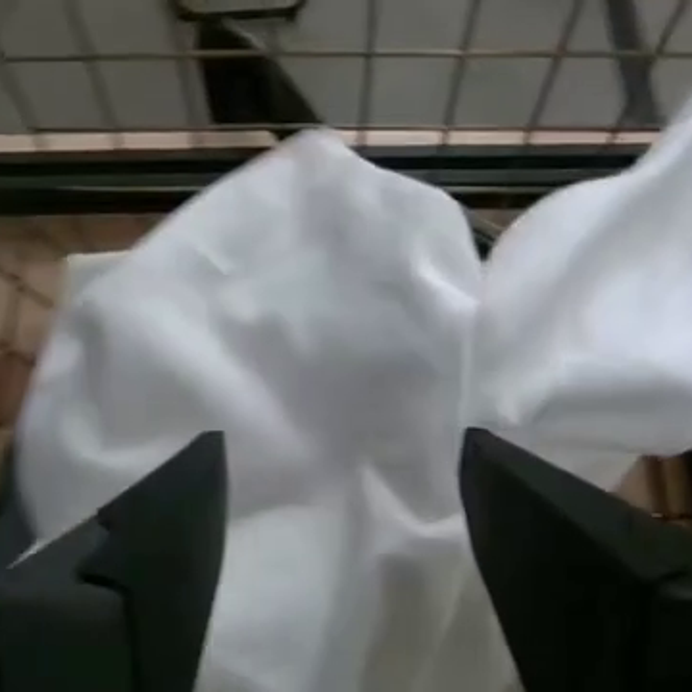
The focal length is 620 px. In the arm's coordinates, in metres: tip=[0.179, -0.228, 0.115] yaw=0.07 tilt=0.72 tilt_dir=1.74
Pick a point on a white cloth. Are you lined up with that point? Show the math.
White cloth: pixel (379, 366)
Where the gripper would land if lowered vertically: (351, 487)
Gap right in the picture ≈ 0.008 m
Gap up in the picture ≈ 0.026 m
Picture right, in the arm's axes = (cos(yaw), sin(yaw)) = (cos(0.07), sin(0.07)) = (0.998, 0.070)
Picture up, in the arm's axes = (-sin(yaw), cos(yaw)) = (-0.070, 0.998)
Move = gap right * picture right + gap up * picture up = 0.008 * (0.998, 0.070) + 0.026 * (-0.070, 0.998) = (0.006, 0.027) m
New position = tip + move = (0.179, -0.228) + (0.006, 0.027) = (0.185, -0.201) m
Length of the move = sqrt(0.006^2 + 0.027^2) = 0.028 m
Lined up (within 0.02 m)? 0.028 >= 0.02, so no
